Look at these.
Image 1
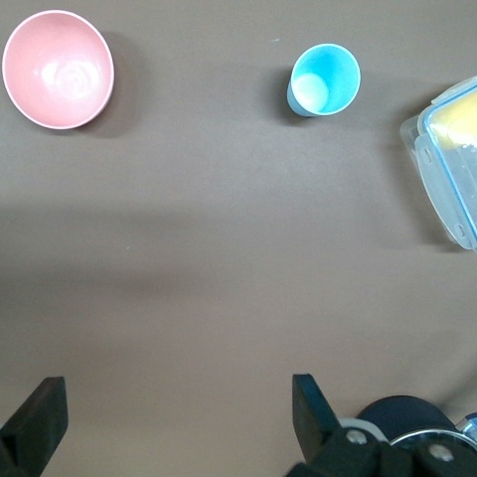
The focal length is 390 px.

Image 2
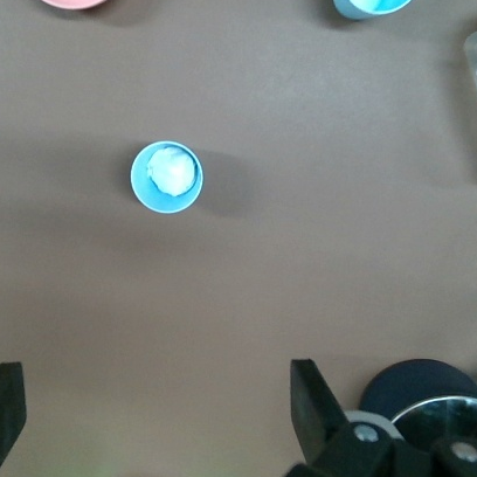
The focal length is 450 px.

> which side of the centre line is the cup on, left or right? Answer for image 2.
Left
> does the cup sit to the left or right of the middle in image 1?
Right
